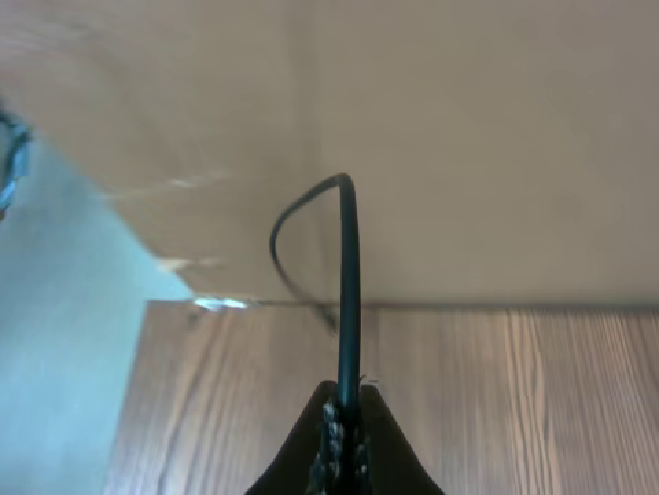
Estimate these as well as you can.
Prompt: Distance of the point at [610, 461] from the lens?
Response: It's 411 millimetres away.

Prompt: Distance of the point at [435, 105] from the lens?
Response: It's 245 millimetres away.

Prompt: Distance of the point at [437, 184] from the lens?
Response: It's 316 millimetres away.

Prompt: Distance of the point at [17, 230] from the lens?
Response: It's 1585 millimetres away.

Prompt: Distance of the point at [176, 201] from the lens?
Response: It's 350 millimetres away.

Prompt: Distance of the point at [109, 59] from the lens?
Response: It's 230 millimetres away.

